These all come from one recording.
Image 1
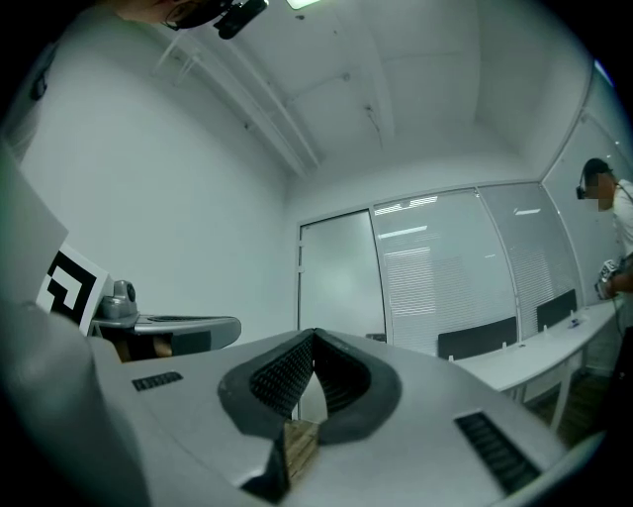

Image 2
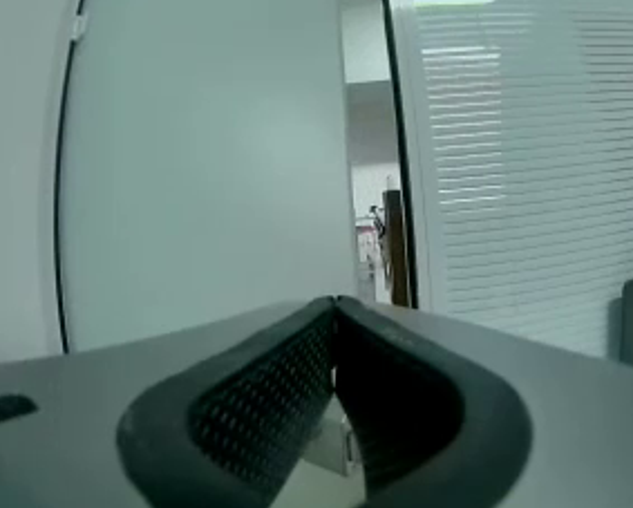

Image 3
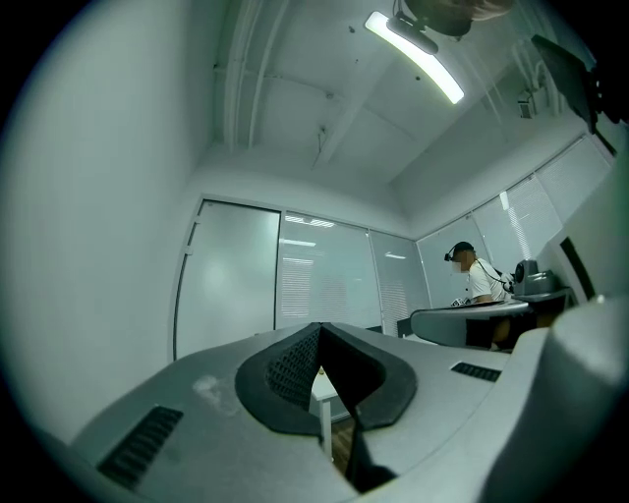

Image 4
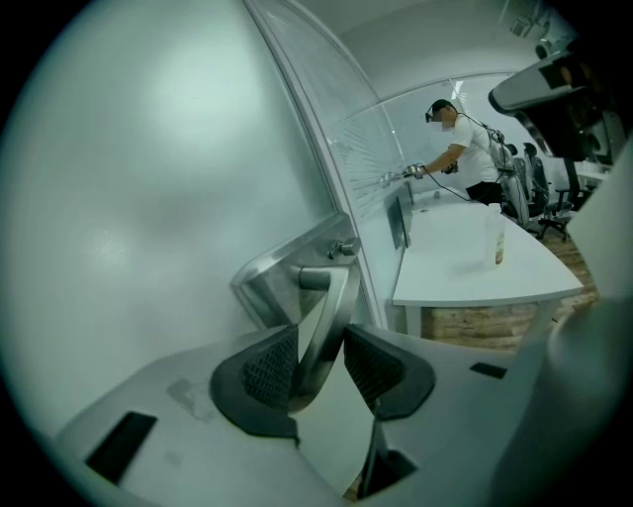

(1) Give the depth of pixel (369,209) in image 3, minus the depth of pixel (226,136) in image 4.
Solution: 7.2 feet
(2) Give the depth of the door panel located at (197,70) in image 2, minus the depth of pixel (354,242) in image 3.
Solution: -4.2 feet
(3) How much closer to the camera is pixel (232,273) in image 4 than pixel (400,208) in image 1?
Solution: 4.3 feet
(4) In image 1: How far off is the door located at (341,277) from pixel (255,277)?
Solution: 2.8 feet
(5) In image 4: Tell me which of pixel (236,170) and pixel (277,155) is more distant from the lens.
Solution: Pixel (277,155)
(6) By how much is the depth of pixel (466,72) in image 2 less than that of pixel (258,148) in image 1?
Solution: 3.9 feet
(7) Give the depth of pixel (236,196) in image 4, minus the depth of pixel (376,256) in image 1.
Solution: -4.2 feet
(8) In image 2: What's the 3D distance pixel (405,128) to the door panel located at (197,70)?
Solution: 1.6 feet
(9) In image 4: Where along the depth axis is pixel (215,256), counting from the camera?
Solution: 0.4 feet
